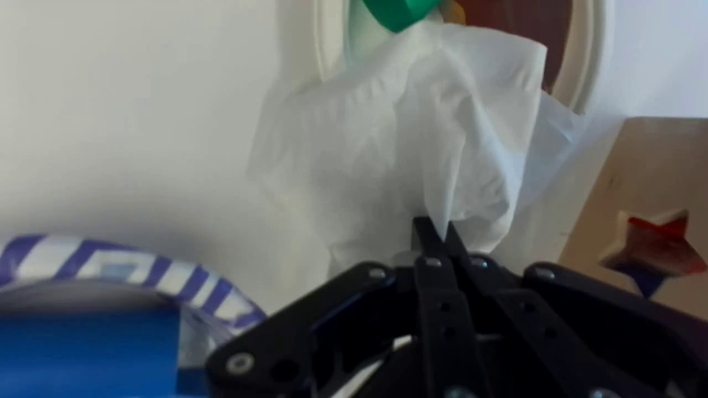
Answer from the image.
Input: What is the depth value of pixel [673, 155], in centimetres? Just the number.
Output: 20.7
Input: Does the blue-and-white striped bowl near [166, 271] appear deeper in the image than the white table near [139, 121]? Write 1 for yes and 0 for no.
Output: 0
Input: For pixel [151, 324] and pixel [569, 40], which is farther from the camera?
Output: pixel [569, 40]
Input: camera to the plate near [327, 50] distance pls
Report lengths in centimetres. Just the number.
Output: 16.0
